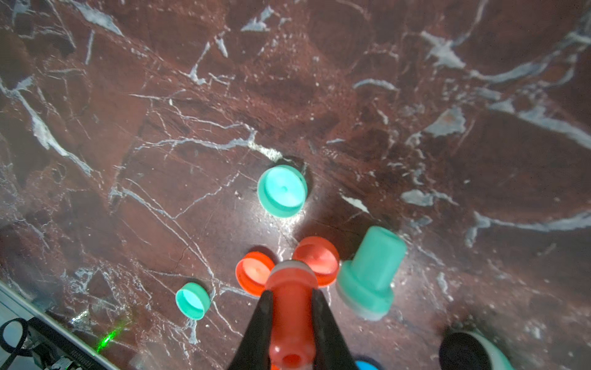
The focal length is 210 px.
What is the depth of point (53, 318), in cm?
26.9
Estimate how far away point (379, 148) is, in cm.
9.5
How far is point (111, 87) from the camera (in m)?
0.13
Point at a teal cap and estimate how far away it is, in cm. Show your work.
Position in the image: (282, 190)
Endpoints: (271, 168), (294, 214)
Apparent span = √((294 − 271)² + (214 − 168)²) = 51 px
True span ≈ 2.7 cm
Distance from the camera = focal length × true span ÷ apparent span = 210 × 2.7 ÷ 51 = 11.1 cm
